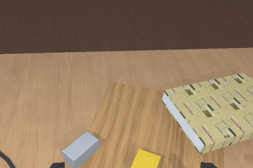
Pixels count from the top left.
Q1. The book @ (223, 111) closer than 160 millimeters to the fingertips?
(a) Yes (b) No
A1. (b)

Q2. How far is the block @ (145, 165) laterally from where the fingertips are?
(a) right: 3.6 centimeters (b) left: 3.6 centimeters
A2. (a)

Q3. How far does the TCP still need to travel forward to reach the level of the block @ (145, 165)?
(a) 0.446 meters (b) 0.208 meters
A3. (b)

